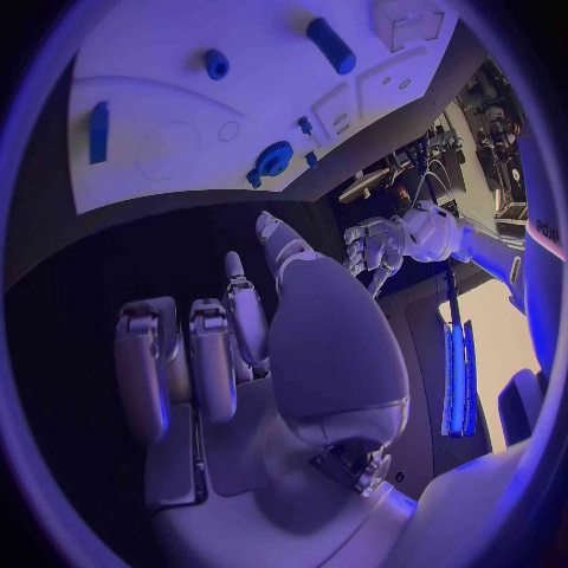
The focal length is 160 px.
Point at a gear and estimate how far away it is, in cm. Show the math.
Pixel: (275, 160)
Edges: (260, 174), (289, 145)
Size in pixels = sqrt((289 - 260)^2 + (174 - 145)^2) = 41 px
Actual size ≈ 5.7 cm
Distance = focal length * actual size / size in pixels = 160 * 5.7 / 41 = 22.2 cm
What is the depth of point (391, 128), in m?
0.280
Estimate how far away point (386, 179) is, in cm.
131.4
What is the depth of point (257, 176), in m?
0.230
